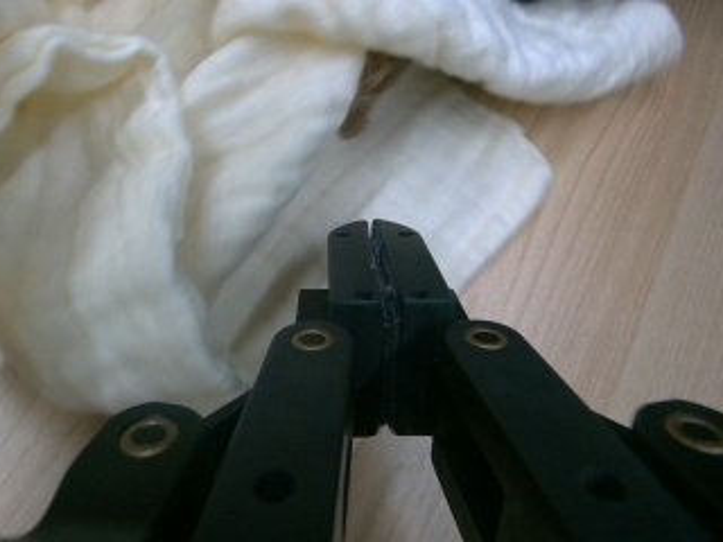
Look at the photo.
(1) Depth-wise, which is further back, the spot at (349, 321) or the spot at (392, 143)?
Solution: the spot at (392, 143)
(2) Distance of the spot at (550, 357) from the lens?
Solution: 11.6 cm
(3) What's the z-distance of the spot at (68, 353) from the camera?
Solution: 8.5 cm
(4) Tell me how far it is between the spot at (550, 357) and the spot at (68, 353).
Solution: 10.1 cm
(5) How far from the camera would you say the spot at (346, 32) is?
Solution: 10.4 cm
(6) Work out how far the spot at (412, 249) is from the camera's viewpoint.
Solution: 9.2 cm
(7) What's the range from the camera to the spot at (385, 400)?
Solution: 8.3 cm
